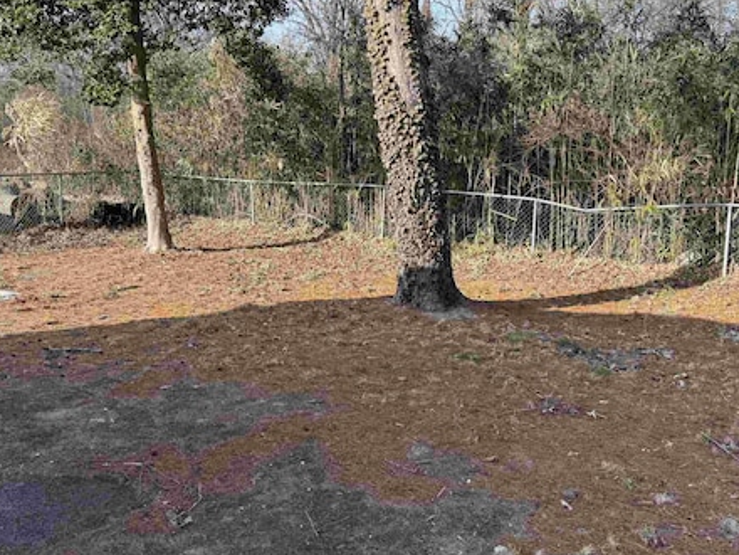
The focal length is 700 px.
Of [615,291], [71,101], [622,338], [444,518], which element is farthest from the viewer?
[71,101]

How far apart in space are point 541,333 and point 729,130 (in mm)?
3385

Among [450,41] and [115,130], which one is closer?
[450,41]

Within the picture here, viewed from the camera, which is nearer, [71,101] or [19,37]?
[19,37]

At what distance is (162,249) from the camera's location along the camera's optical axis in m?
8.30

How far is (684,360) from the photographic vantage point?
414 cm

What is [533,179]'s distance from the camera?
778cm

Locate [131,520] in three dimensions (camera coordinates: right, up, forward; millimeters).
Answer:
(-781, -800, 2372)

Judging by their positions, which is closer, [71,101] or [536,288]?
[536,288]

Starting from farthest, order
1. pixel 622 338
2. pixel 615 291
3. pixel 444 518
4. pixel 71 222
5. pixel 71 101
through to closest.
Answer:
pixel 71 101
pixel 71 222
pixel 615 291
pixel 622 338
pixel 444 518

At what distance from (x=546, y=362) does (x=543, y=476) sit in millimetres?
1523

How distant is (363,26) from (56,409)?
24.2 ft

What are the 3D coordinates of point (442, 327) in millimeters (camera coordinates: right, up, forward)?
(509, -342, 4831)

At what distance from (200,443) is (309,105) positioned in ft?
21.9

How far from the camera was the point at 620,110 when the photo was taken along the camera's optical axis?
7.00m

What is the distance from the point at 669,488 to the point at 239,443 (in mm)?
1697

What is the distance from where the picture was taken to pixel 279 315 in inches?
210

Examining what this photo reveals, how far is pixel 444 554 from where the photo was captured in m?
2.12

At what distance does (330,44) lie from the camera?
1110 centimetres

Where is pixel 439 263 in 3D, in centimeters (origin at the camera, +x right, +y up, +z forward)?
(52, 11, 517)

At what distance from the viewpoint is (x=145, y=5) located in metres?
7.55

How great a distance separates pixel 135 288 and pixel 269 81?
3.22 metres

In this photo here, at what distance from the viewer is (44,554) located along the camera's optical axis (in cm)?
217
